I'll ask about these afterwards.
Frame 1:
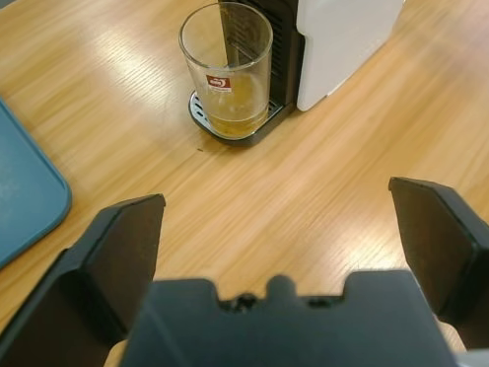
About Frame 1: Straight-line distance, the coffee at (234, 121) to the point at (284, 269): 144 mm.
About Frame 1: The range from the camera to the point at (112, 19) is 423 mm.
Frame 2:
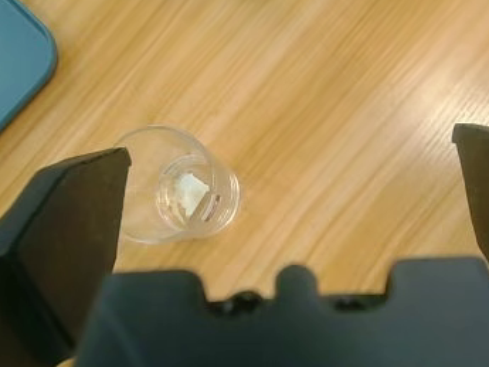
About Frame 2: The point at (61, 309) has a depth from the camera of 89 mm.
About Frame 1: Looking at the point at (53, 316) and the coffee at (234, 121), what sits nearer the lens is the point at (53, 316).
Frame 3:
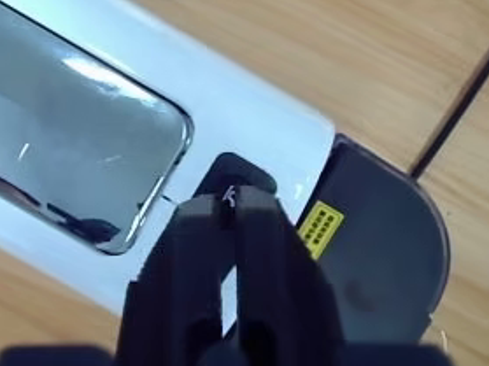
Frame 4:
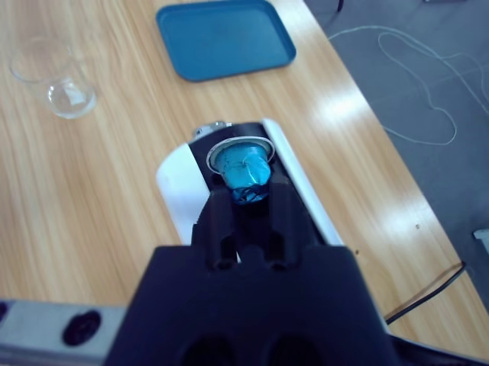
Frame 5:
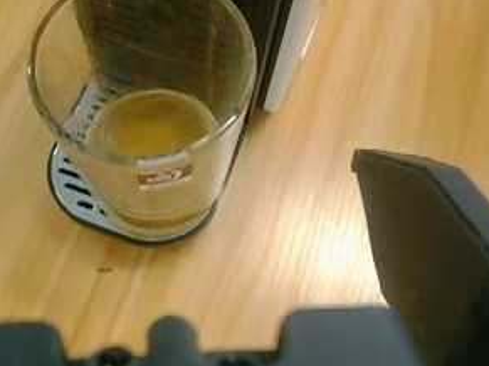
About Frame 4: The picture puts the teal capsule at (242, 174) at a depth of 112 mm.
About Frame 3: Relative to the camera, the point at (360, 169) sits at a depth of 207 mm.
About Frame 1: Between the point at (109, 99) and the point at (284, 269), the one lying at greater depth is the point at (109, 99).
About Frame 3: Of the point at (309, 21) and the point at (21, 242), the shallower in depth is the point at (21, 242).
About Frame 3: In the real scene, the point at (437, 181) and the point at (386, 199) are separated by 189 mm, point to point.
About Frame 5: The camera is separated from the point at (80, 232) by 242 mm.
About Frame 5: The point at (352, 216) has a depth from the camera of 262 mm.
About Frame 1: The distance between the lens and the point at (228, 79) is 237 mm.
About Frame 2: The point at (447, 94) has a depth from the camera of 306 mm.
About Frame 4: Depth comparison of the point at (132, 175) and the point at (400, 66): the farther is the point at (400, 66).
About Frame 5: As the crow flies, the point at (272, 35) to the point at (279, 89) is 50 mm.
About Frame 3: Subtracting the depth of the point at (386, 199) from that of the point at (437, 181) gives 170 mm.
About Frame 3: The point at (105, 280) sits 162 mm from the camera.
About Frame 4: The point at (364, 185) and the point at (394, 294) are 185 mm apart.
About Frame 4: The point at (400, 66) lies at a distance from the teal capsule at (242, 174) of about 2121 mm.
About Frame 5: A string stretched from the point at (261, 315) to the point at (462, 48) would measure 193 mm.
